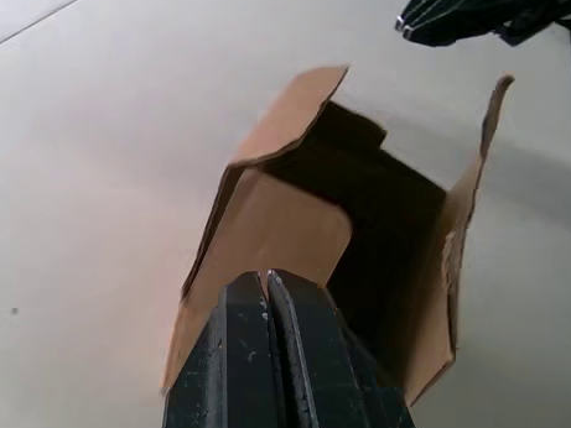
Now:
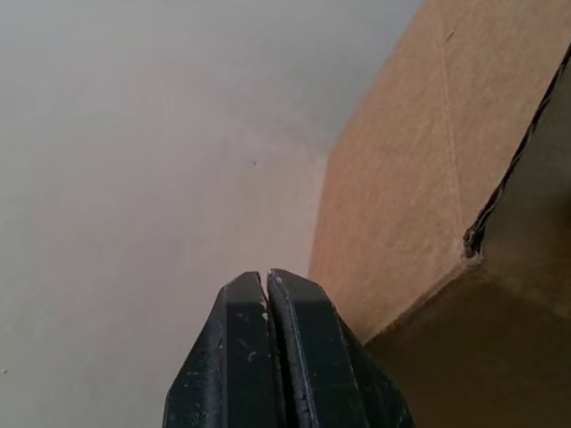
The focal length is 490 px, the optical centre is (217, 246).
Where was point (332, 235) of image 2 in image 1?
hidden
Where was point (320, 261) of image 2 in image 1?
hidden
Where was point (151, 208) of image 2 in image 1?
[118, 305]
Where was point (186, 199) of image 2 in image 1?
[142, 296]
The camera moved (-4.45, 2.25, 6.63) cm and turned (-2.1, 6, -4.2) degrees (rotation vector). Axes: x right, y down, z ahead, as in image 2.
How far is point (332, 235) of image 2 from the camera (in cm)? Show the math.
Match in image 1: hidden, so can't triangulate
Estimated depth ≈ 12.4 cm
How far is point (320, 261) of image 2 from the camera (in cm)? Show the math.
Match in image 1: hidden, so can't triangulate
Estimated depth ≈ 12.4 cm
